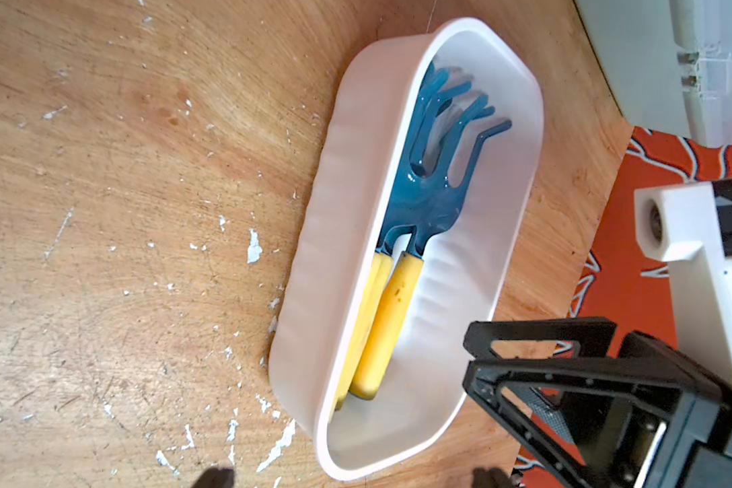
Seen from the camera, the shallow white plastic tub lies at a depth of 31 cm.
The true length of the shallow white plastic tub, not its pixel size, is 24 cm.
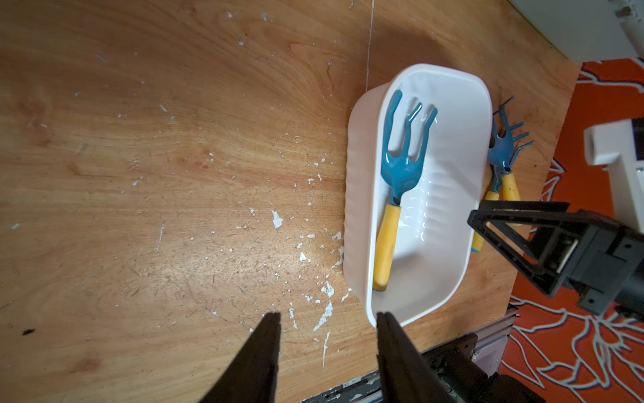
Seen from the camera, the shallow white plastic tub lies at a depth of 31 cm.
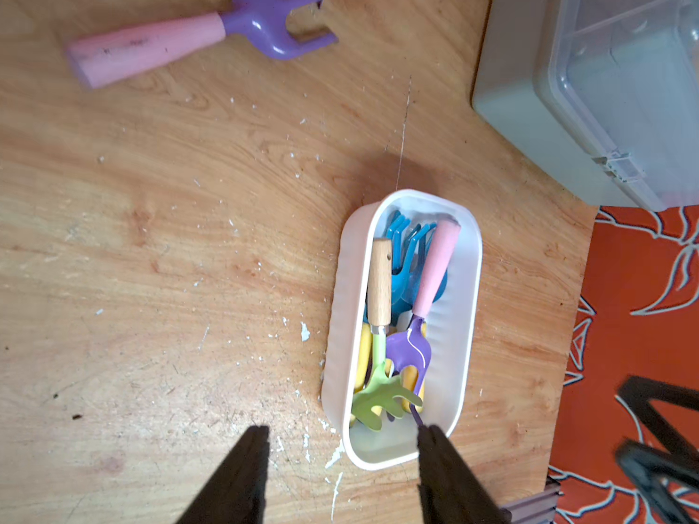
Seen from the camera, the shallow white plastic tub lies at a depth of 31 cm.
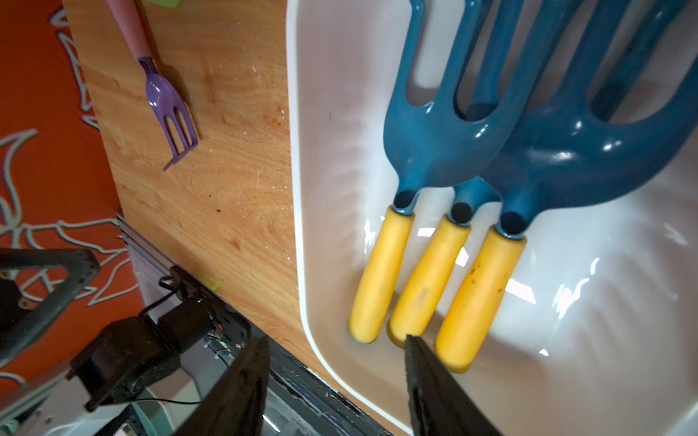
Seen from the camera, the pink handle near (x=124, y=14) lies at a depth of 25 cm.
